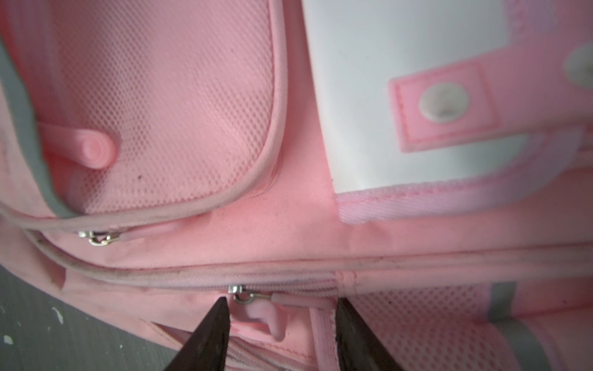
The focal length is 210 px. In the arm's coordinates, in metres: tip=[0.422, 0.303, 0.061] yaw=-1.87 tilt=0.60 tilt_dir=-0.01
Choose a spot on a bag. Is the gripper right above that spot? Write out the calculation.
Bag: pixel (171, 163)
Where the gripper would land: (281, 305)
Offset right in the image ~ -0.035 m
Offset up in the image ~ 0.056 m
Image right, in the arm's axes = (cos(yaw), sin(yaw)) = (cos(-1.87), sin(-1.87)) = (-0.295, -0.956)
Image up, in the arm's axes = (-sin(yaw), cos(yaw)) = (0.956, -0.295)
Move = offset right * image right + offset up * image up = -0.035 * (-0.295, -0.956) + 0.056 * (0.956, -0.295) = (0.064, 0.017) m
Target = tip + move = (0.422, 0.303) + (0.064, 0.017) = (0.486, 0.320) m
Distance to move = sqrt(0.064**2 + 0.017**2) = 0.066 m
Lined up (within 0.02 m)? 0.066 >= 0.02, so no
